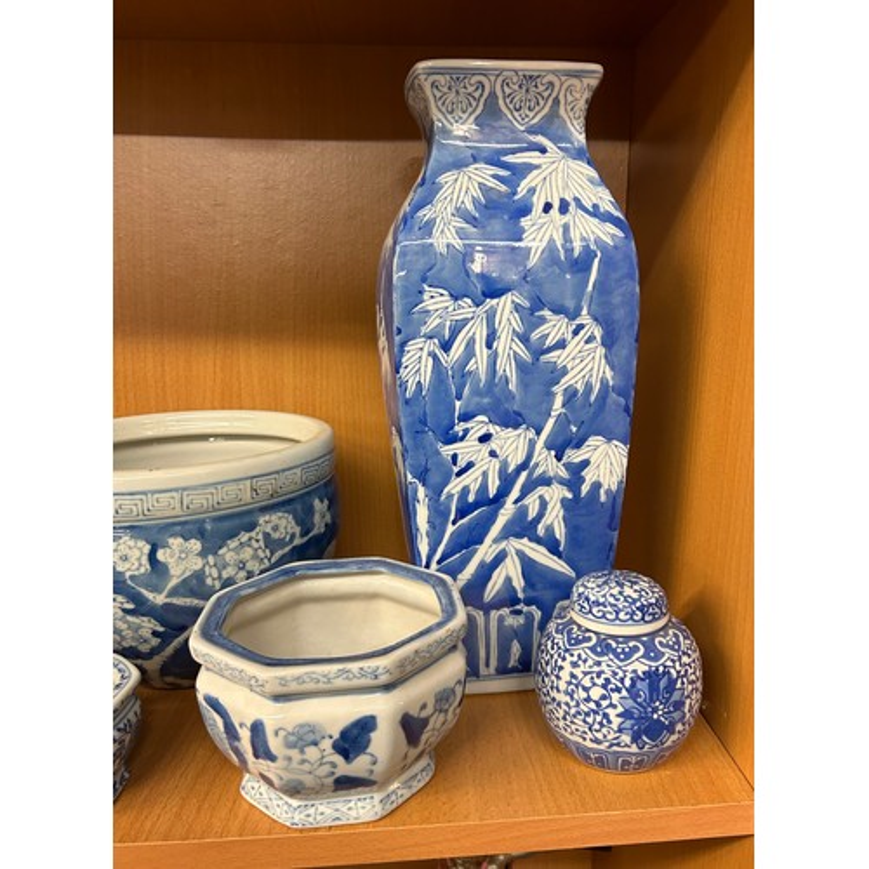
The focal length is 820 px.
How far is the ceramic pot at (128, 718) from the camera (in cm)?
51.0
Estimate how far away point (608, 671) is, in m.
0.508
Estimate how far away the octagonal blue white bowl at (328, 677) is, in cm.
45.2
